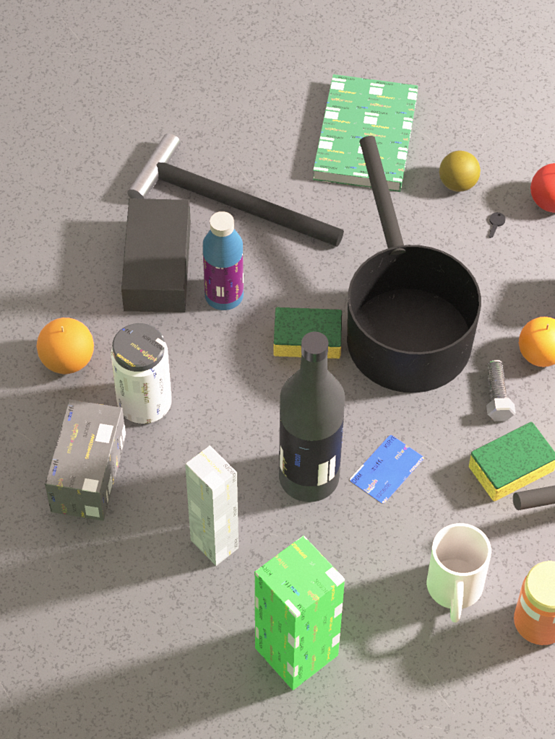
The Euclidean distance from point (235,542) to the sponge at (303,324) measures 1 foot.
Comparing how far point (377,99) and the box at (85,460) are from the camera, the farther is point (377,99).
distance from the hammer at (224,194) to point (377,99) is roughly 1 foot
